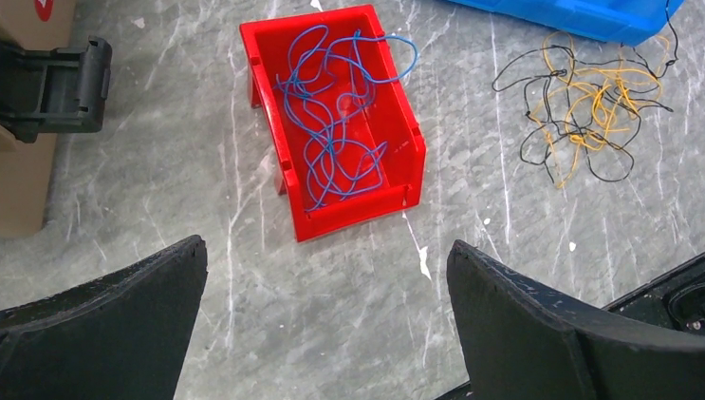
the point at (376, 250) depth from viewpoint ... 399 mm
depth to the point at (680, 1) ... 454 mm
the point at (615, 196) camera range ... 484 mm
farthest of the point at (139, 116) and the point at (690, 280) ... the point at (690, 280)
